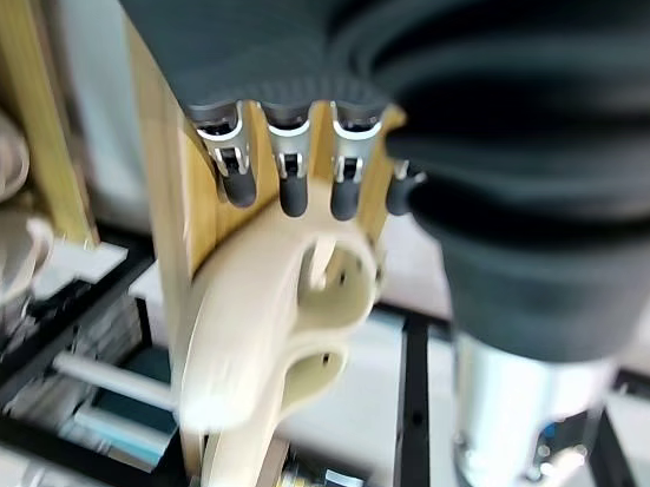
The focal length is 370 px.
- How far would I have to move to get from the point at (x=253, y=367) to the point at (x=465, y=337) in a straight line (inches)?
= 3.9
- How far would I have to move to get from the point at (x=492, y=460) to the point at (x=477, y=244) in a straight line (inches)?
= 3.5
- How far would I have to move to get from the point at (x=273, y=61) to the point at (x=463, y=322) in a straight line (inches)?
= 2.6
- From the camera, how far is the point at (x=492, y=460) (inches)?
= 4.4
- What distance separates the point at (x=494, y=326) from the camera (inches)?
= 2.8
